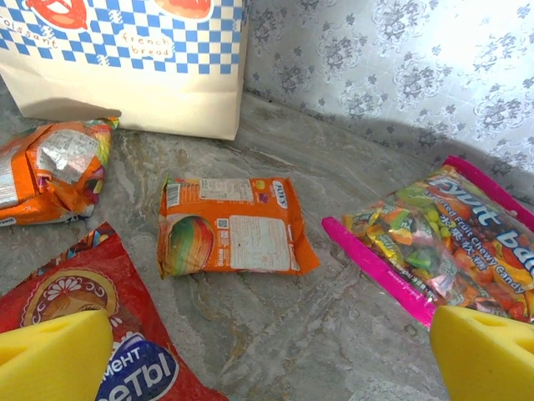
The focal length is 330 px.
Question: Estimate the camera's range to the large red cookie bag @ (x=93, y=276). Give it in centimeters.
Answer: 27.1 centimeters.

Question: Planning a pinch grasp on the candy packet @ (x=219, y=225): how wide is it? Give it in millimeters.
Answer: 155 millimeters.

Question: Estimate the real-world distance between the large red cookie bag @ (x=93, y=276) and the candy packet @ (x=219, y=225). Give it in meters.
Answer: 0.121 meters.

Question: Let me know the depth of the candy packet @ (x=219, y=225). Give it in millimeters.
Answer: 332 millimeters.

